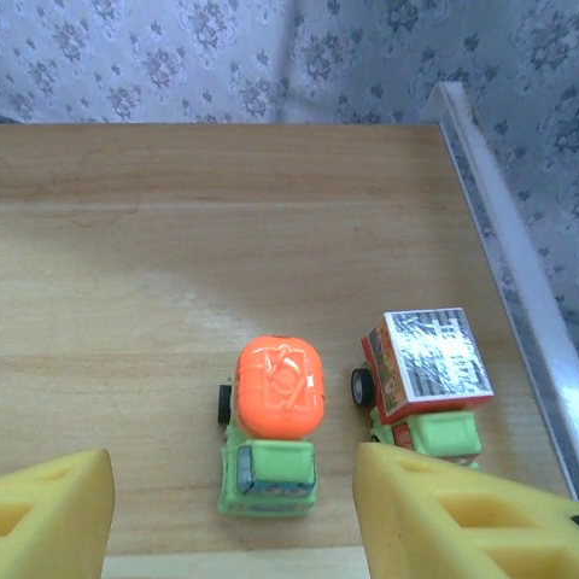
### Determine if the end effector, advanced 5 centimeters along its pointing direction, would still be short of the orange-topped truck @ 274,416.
No.

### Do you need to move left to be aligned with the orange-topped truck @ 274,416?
No.

